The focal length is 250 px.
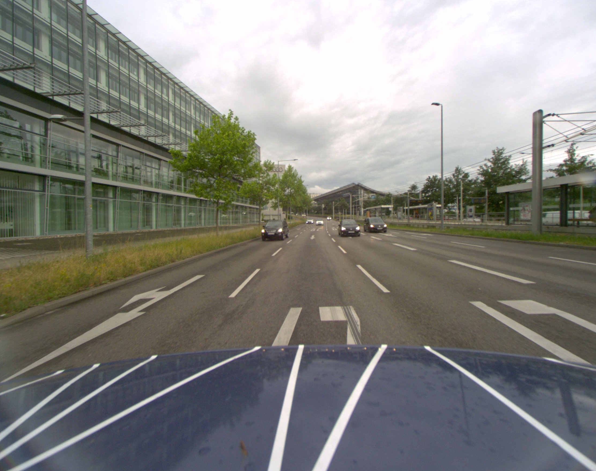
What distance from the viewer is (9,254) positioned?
1139 cm

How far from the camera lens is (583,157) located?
106ft

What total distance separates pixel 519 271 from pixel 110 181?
2694 centimetres

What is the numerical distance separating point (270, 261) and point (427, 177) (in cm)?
7297

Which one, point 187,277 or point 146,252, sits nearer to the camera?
point 187,277

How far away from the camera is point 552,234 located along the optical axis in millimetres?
13403

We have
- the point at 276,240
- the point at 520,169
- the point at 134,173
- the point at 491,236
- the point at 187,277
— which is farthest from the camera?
the point at 520,169

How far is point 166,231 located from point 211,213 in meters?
14.3

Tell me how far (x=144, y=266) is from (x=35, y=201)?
14510 millimetres

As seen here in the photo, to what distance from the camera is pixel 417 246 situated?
13213mm

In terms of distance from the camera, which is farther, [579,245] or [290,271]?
[579,245]

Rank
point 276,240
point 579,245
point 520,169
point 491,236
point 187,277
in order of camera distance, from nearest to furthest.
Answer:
point 187,277 → point 579,245 → point 491,236 → point 276,240 → point 520,169

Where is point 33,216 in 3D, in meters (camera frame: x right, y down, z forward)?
(-17.17, -1.27, 16.16)

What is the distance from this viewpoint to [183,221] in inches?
1243

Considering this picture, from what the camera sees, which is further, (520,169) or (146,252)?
(520,169)

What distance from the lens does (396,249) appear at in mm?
12228

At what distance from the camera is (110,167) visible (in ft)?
68.7

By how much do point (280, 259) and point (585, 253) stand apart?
11.9 meters

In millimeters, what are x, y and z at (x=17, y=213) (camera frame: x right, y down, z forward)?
(-18557, -1509, 16457)

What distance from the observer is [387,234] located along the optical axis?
73.4 feet

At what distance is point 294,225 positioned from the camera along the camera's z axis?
50391 mm

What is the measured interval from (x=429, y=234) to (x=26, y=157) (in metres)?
36.4

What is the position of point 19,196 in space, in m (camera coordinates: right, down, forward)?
(-18.40, -2.58, 16.42)
